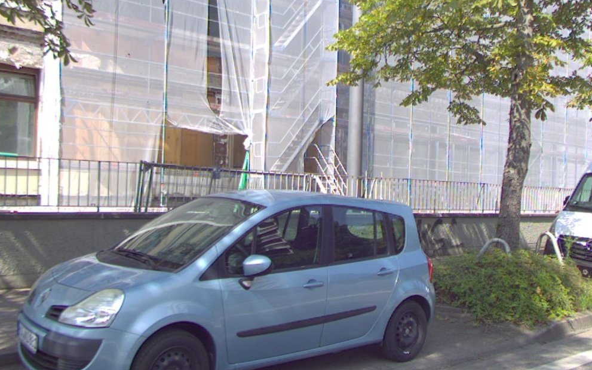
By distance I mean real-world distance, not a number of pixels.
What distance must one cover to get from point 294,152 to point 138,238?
14.4m

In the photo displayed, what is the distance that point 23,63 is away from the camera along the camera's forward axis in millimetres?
16344

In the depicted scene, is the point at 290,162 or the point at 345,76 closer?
the point at 345,76

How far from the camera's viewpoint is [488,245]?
8.32 metres

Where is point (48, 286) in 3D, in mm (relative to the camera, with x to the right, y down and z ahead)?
(-1931, 756, 4557)

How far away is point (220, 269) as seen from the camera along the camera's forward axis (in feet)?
14.6

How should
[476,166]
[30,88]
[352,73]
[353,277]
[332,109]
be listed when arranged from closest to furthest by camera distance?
[353,277]
[352,73]
[30,88]
[332,109]
[476,166]

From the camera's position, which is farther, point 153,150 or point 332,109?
point 332,109

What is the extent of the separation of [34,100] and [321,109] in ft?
30.6

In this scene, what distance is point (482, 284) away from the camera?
7.88m

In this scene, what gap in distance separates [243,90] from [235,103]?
51cm

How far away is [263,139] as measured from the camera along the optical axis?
21882 mm

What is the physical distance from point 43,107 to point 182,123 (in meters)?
4.69

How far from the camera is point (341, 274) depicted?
5.17 m

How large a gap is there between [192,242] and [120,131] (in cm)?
1273

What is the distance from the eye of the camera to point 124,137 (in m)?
18.6

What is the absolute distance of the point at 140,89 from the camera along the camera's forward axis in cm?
1879

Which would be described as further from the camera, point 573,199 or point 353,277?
point 573,199

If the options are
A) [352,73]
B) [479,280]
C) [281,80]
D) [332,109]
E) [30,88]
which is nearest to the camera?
[479,280]

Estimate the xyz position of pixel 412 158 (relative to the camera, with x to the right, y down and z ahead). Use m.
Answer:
(5.25, -1.15, 26.96)

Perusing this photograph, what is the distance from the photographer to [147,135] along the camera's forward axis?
739 inches

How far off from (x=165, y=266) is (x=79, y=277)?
0.69m

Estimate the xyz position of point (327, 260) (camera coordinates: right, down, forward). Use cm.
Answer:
(27, 62, 510)
